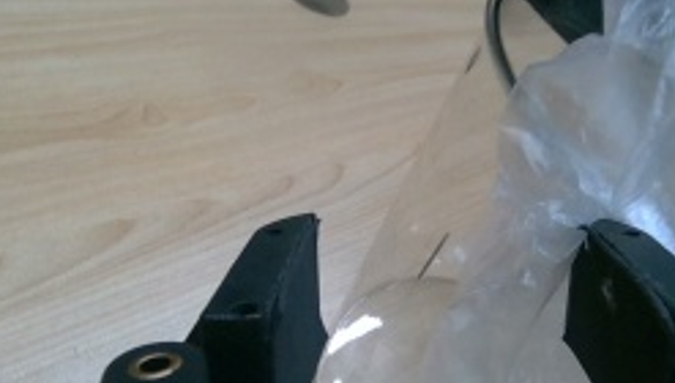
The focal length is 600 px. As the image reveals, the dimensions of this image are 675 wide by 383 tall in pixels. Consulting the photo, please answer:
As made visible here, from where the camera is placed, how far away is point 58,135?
0.276 m

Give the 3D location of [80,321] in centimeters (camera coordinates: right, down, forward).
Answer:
(-9.3, 4.7, 22.1)

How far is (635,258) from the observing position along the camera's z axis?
80mm

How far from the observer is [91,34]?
0.330m

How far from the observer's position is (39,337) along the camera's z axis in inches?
8.34

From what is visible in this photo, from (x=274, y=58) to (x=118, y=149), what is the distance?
5.00 inches

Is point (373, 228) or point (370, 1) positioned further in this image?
point (370, 1)

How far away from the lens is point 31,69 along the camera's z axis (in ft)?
0.970

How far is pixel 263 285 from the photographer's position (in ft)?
0.261

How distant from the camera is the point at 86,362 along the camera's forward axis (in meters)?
0.211

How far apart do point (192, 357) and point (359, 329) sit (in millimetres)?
192

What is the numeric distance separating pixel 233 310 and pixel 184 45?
302 millimetres

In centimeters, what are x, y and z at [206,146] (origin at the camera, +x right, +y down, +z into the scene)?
(-6.4, -2.2, 30.3)

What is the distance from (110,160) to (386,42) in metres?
0.233

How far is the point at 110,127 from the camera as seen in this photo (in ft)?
0.947

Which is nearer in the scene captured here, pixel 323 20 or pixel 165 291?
pixel 165 291

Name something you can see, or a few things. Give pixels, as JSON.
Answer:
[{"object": "bag", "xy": [531, 313]}]

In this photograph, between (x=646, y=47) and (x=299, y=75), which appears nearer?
(x=646, y=47)
